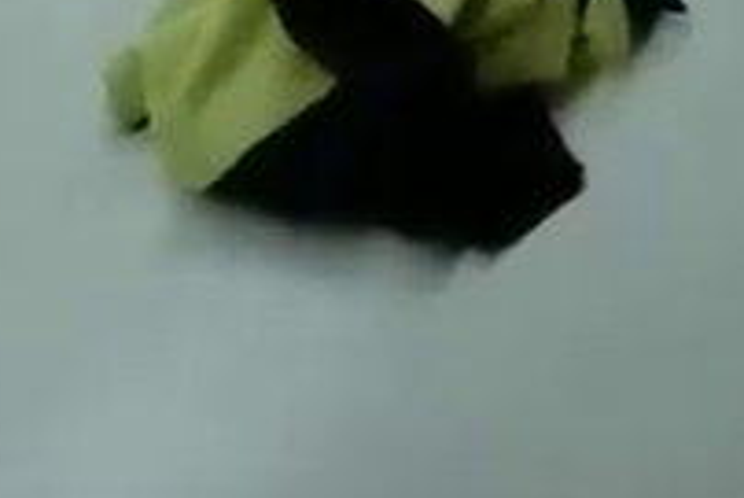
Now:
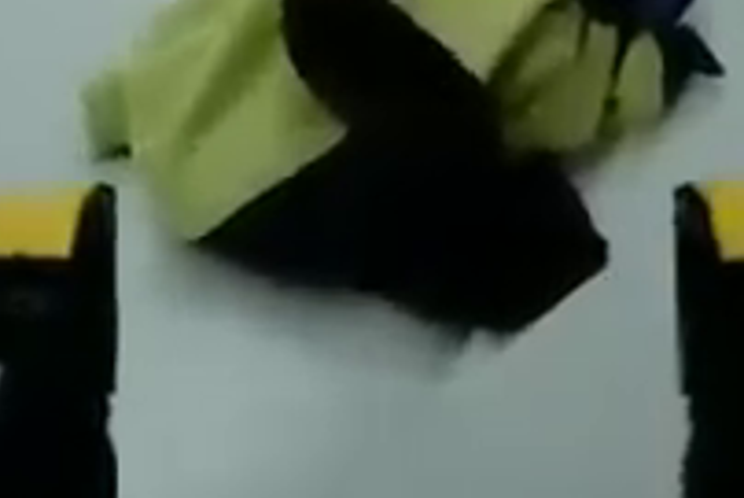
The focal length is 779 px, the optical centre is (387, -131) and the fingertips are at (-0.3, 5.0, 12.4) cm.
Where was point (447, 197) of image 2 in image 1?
[428, 133]
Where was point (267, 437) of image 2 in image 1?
[277, 361]
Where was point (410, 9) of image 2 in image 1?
out of view
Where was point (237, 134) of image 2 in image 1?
[238, 94]
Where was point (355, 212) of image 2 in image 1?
[347, 153]
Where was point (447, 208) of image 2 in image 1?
[430, 143]
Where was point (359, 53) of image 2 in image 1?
[340, 13]
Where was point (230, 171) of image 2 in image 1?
[232, 128]
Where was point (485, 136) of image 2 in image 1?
[459, 77]
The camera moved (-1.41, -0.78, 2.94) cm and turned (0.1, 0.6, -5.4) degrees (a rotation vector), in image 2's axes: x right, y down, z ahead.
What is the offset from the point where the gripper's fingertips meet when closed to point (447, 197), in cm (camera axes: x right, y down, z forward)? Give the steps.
Same point in image 1: (428, 133)
Lens distortion: too large to triangulate
Depth ≈ 19.9 cm
Right of the camera ≈ 1.6 cm
Down from the camera ≈ 8.9 cm
Offset = (right, down, depth) - fingertips = (1.6, 8.9, 19.9) - (-0.3, 5.0, 12.4) = (1.9, 3.9, 7.5) cm
Between the fingers? no
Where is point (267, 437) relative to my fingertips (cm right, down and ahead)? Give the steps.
Same point in image 1: (277, 361)
Lens distortion: too large to triangulate
Depth ≈ 15.3 cm
Right of the camera ≈ -3.0 cm
Down from the camera ≈ 14.0 cm
Offset = (right, down, depth) - fingertips = (-3.0, 14.0, 15.3) - (-0.3, 5.0, 12.4) = (-2.7, 9.0, 2.9) cm
Between the fingers? no
